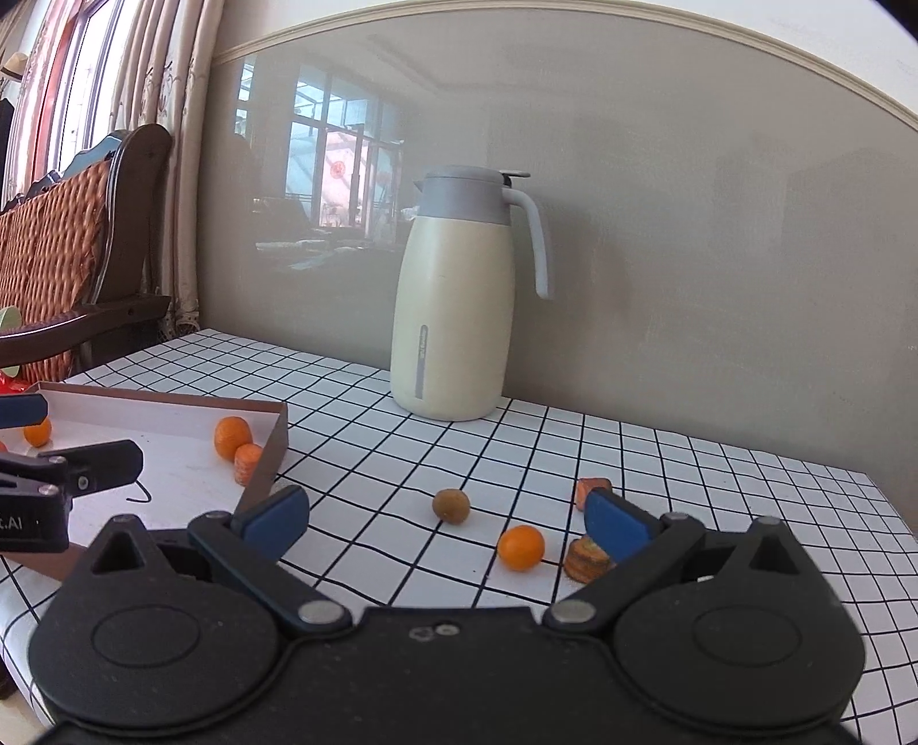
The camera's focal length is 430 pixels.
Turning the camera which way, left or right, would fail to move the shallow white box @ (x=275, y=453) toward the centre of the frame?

right

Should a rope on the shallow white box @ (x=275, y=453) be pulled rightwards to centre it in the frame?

yes

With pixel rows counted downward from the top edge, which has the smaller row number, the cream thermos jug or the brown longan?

the cream thermos jug

